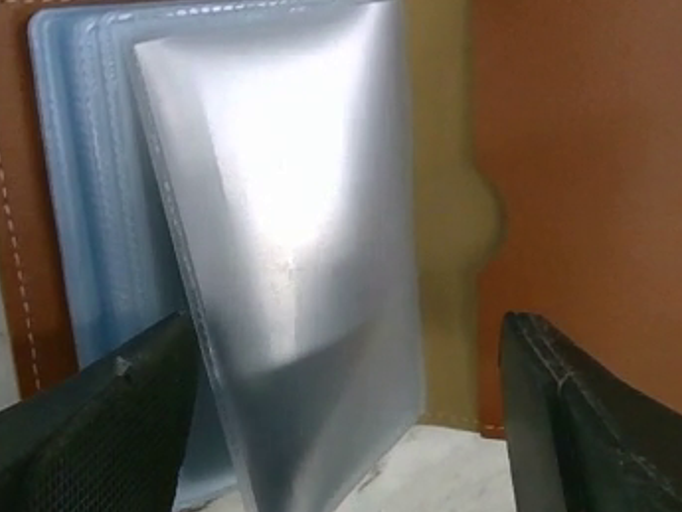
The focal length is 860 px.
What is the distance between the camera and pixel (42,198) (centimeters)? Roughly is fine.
15 centimeters.
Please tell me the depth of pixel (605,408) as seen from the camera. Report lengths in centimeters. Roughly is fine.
10 centimeters.
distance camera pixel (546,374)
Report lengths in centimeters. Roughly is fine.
11 centimeters.
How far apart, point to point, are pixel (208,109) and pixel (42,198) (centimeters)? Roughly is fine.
3 centimeters.
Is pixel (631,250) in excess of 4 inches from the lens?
Yes.
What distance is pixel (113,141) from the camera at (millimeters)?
146 millimeters.
